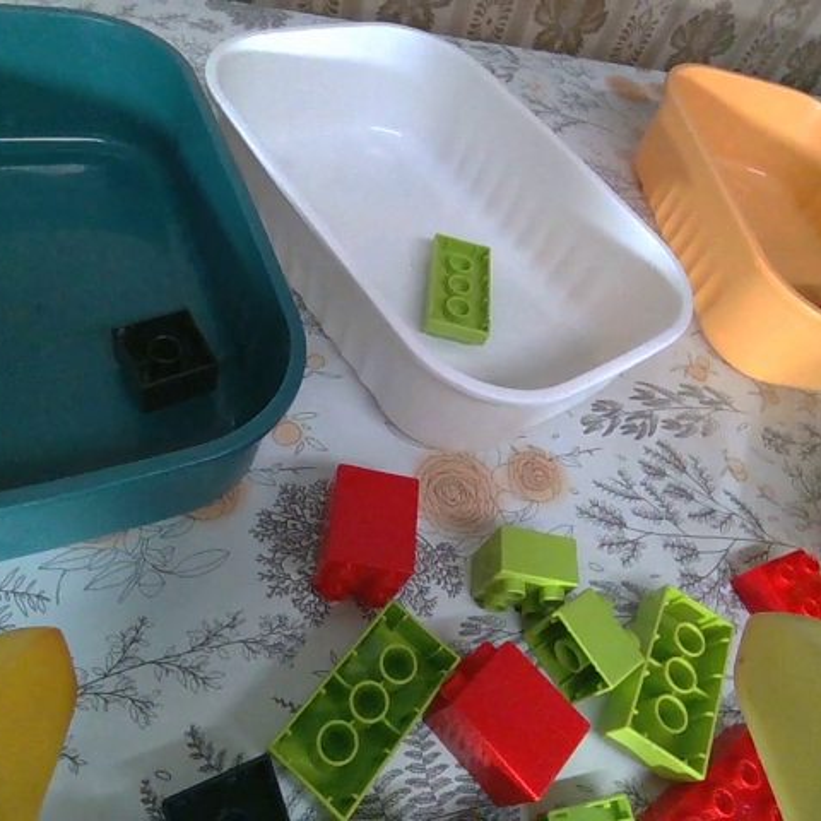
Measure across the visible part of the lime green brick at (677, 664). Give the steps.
True span ≈ 6.7 cm
Opposite edges: (647, 766), (697, 602)
Apparent span = √((697 - 647)² + (766 - 602)²) = 171 px
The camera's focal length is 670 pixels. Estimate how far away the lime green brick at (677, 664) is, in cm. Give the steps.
Distance = focal length × true span / apparent span = 670 × 6.7 / 171 = 26.3 cm
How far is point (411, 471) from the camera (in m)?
0.293
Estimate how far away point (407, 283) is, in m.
0.353
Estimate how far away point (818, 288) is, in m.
0.458
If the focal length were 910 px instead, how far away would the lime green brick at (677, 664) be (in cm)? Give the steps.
Distance = focal length × true span / apparent span = 910 × 6.7 / 171 = 35.7 cm
